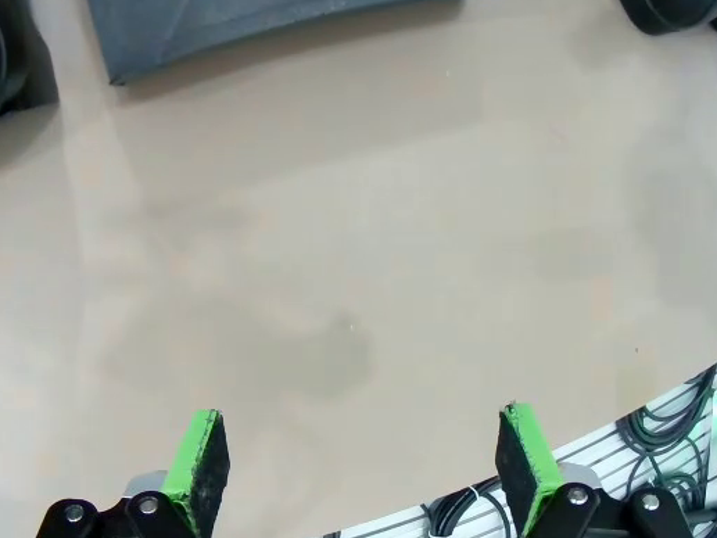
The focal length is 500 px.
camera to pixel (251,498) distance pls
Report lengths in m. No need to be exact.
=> Approx. 0.31 m.
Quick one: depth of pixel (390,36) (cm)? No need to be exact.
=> Approx. 29 cm.
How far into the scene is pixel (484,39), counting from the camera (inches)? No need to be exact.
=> Approx. 12 in.
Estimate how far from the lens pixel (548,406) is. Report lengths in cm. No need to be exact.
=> Approx. 34 cm.
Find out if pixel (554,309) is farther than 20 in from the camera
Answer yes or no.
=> No.
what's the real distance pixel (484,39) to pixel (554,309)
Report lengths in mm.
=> Approx. 188 mm.
